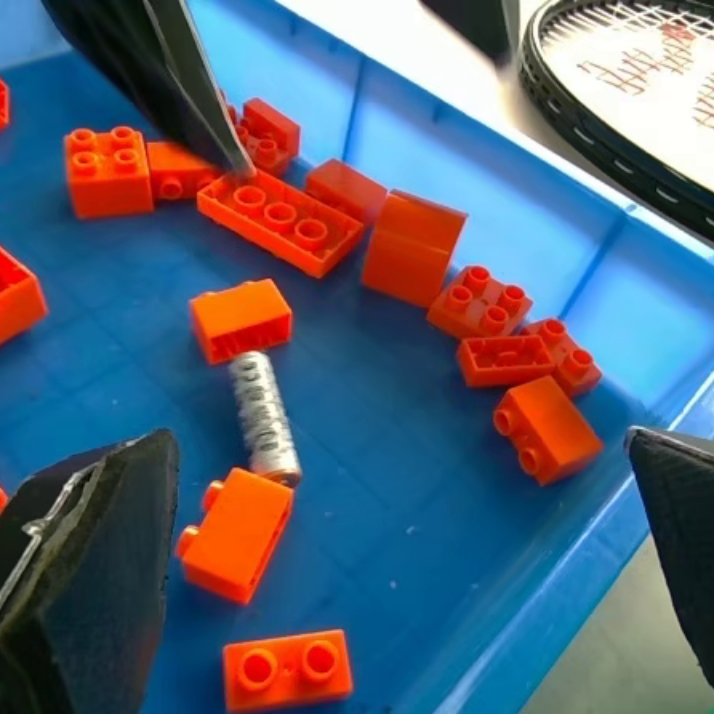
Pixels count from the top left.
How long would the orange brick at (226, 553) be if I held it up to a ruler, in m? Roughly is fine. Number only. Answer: 0.03
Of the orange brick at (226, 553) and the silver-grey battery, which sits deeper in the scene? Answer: silver-grey battery
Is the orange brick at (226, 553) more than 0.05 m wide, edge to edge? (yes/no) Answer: no
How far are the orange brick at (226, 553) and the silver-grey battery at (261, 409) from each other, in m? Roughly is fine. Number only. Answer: 0.05
